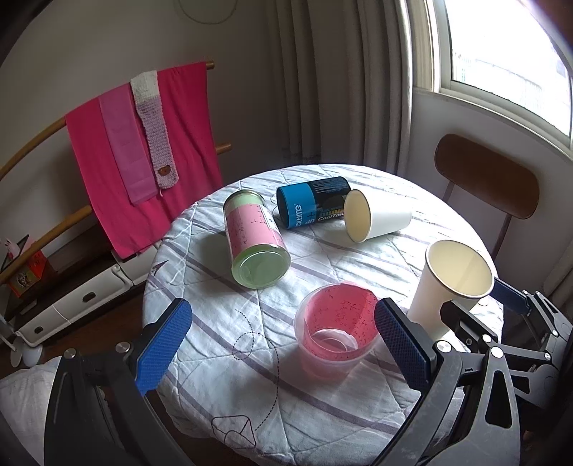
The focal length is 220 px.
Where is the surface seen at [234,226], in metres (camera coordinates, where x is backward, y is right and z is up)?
(-0.257, -0.055, 0.012)

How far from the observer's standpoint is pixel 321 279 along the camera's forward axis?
0.254 m

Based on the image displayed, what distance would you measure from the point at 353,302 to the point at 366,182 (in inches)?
12.85

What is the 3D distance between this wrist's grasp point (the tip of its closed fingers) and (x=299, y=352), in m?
0.096

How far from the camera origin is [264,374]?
0.565 feet

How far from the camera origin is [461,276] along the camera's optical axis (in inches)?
6.12

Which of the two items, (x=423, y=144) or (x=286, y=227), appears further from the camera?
(x=423, y=144)

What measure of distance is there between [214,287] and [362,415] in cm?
21.5

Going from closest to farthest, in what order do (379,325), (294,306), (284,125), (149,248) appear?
1. (379,325)
2. (294,306)
3. (149,248)
4. (284,125)

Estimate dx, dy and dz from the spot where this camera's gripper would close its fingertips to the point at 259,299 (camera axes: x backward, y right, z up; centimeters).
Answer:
(-11.1, -2.4, -3.6)

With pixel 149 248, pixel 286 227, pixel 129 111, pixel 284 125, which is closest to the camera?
pixel 286 227

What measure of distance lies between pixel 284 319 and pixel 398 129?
0.827 m

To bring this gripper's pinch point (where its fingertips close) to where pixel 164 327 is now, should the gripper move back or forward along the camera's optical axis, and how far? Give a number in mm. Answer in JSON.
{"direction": "back", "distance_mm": 50}

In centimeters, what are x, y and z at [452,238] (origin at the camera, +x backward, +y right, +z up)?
(-27.7, 27.6, -0.3)

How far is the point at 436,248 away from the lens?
0.534 feet

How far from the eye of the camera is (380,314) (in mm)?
101

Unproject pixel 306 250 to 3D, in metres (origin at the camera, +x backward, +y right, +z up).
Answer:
(-0.295, 0.033, -0.019)

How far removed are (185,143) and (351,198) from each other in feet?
2.931

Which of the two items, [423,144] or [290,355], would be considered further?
[423,144]

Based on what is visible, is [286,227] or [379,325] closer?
[379,325]

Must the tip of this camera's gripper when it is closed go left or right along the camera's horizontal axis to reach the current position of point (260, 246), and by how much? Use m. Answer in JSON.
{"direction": "left", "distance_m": 0.021}

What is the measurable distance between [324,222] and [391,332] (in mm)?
260

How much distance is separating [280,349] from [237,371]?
4.7cm

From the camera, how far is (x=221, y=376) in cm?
17.1

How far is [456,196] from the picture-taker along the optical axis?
65.8 cm

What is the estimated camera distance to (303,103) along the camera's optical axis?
1011mm

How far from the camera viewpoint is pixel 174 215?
100.4cm
